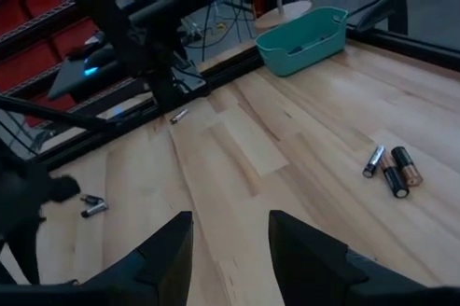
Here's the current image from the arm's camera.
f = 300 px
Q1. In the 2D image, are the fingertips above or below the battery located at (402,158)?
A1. below

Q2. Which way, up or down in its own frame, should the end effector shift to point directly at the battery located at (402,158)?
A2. down

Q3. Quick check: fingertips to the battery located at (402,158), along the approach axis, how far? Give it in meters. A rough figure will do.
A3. roughly 0.20 m

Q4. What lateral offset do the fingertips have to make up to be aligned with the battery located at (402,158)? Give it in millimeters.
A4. 199 mm to the right

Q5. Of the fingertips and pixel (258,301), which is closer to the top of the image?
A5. the fingertips

